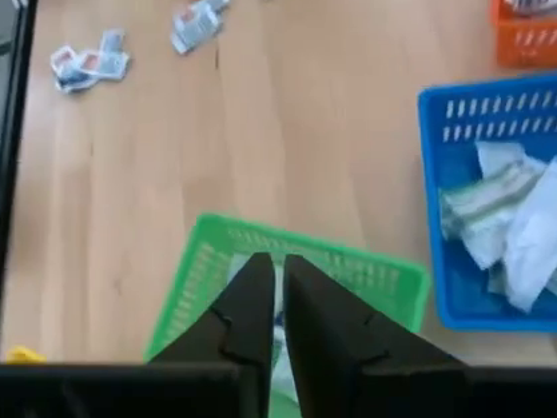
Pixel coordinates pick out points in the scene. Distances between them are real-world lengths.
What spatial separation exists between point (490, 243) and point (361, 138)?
5.92 inches

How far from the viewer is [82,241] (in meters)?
0.42

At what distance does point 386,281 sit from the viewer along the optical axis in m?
0.28

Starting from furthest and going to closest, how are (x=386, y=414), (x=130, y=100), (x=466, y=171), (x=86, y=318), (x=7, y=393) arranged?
(x=130, y=100) → (x=86, y=318) → (x=466, y=171) → (x=386, y=414) → (x=7, y=393)

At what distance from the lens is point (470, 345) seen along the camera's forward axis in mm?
288

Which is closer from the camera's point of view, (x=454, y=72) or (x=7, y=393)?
(x=7, y=393)

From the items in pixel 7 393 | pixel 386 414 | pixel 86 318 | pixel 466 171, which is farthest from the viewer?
pixel 86 318

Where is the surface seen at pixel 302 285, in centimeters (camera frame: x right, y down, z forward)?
(0.5, 1.5, 8.8)

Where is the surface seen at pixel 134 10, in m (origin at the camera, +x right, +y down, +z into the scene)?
(-0.182, -0.251, 0.537)

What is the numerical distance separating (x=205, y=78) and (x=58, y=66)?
21.8 cm

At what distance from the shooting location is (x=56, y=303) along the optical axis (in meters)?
0.40

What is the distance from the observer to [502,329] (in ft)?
0.82

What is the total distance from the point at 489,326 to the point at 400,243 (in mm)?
101

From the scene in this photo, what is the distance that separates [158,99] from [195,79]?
1.84 inches

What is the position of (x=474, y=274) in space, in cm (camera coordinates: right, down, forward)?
(12.8, 4.3, 30.1)

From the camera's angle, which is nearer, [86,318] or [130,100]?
[86,318]

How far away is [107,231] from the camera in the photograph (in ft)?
1.38

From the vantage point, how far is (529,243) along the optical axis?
27.2cm

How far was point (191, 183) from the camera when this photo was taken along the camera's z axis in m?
0.42

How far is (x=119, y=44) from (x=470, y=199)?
1.430ft

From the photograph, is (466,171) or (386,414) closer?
(386,414)

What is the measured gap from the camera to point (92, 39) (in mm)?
538

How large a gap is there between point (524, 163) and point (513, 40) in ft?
0.36
